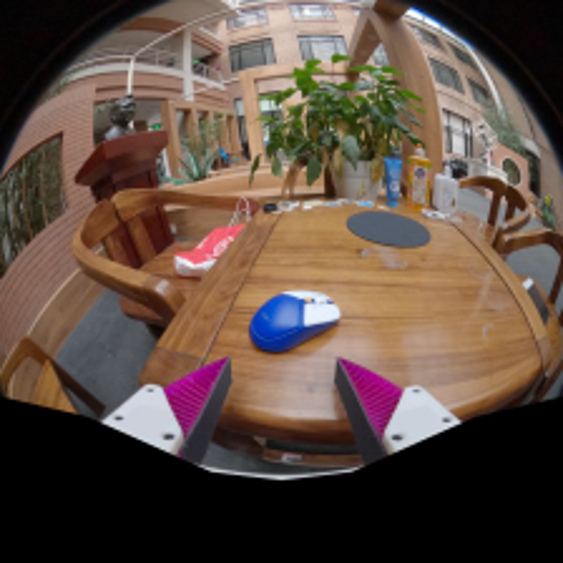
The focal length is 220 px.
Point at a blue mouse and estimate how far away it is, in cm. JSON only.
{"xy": [287, 320], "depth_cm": 22.9}
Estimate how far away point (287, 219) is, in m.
0.556
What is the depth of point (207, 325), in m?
0.277
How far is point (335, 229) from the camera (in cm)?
48.0
